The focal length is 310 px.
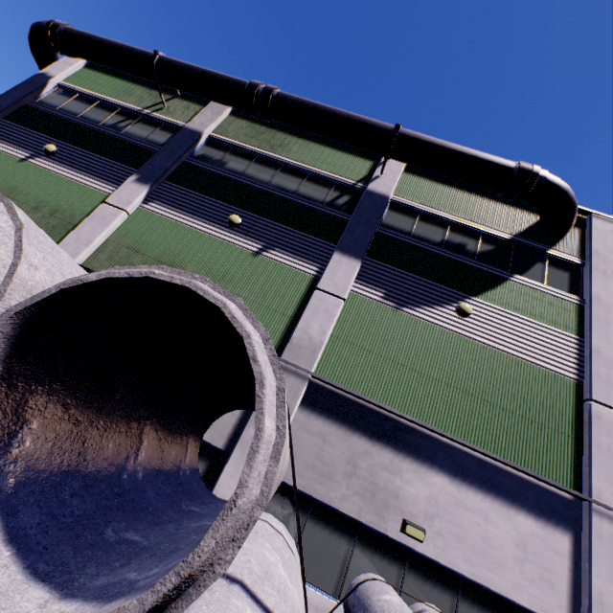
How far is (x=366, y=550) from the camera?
6730 mm

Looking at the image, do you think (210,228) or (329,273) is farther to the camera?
(210,228)

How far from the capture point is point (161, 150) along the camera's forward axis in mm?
11930

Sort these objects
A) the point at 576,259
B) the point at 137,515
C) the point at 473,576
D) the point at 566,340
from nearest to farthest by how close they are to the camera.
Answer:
the point at 137,515, the point at 473,576, the point at 566,340, the point at 576,259

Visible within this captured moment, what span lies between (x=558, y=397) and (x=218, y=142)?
1477 centimetres

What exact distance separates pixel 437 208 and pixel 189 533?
1195cm

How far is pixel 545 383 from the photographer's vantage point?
853cm

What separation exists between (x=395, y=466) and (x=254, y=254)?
7322 millimetres

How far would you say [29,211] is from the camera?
10523mm

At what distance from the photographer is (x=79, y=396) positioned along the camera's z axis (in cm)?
274

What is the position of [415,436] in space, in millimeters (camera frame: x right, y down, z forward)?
(2746, 3278, 7742)

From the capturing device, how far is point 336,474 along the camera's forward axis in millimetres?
7270

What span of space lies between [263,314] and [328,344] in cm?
209

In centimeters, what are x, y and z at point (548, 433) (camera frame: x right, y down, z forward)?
(625, 328, 792)

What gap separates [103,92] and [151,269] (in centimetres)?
1715

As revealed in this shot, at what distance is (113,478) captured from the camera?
3225 millimetres

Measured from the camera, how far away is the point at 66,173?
11.4 m

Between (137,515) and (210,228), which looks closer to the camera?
(137,515)

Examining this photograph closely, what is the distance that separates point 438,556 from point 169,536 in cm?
639

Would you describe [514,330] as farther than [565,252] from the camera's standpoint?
No

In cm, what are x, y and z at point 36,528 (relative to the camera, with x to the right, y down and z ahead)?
(-180, 148, 204)

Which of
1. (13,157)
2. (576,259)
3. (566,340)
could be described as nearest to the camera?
(566,340)

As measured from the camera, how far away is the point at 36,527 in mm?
2049
